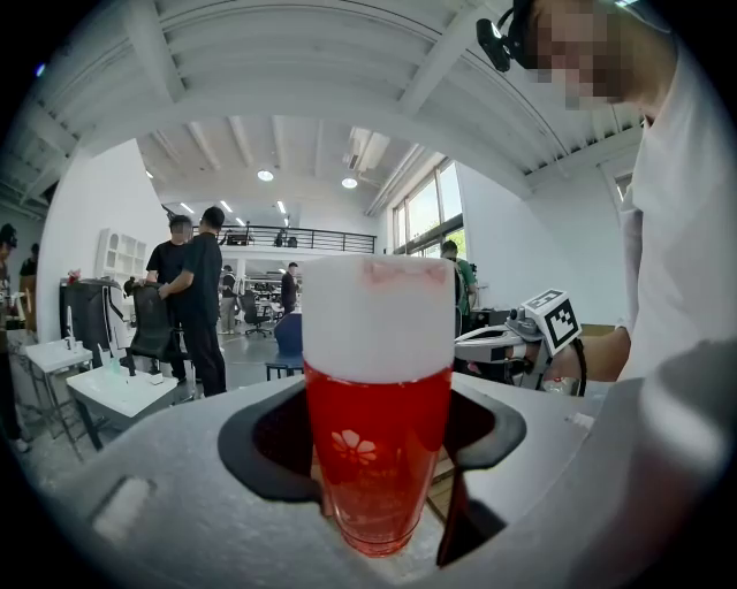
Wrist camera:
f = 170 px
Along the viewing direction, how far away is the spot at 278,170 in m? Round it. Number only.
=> 5.4
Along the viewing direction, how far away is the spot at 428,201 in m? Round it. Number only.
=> 4.2
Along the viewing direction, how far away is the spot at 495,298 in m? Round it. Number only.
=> 2.3
